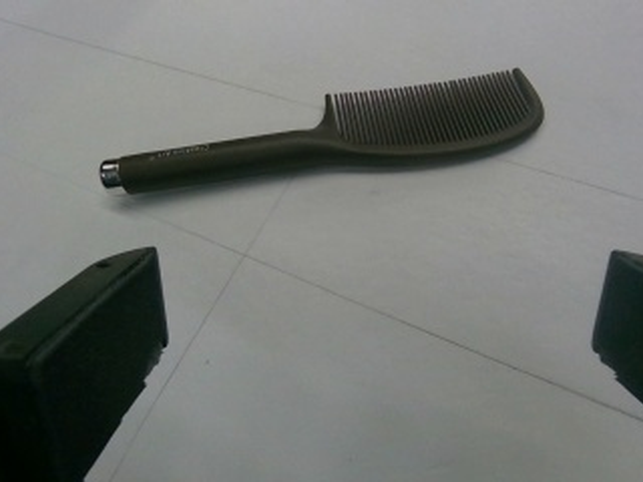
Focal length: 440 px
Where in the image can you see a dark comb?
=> (334, 137)
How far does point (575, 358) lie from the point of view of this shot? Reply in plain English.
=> By my estimate, point (575, 358) is 0.163 metres from the camera.
